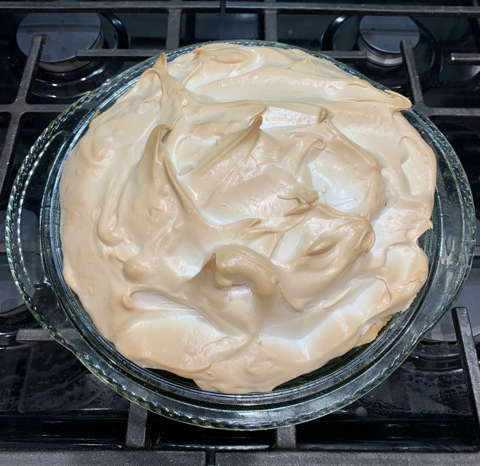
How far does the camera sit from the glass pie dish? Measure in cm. ~37 cm
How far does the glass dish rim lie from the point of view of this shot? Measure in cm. ~45 cm
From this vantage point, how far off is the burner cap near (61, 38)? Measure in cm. ~50 cm
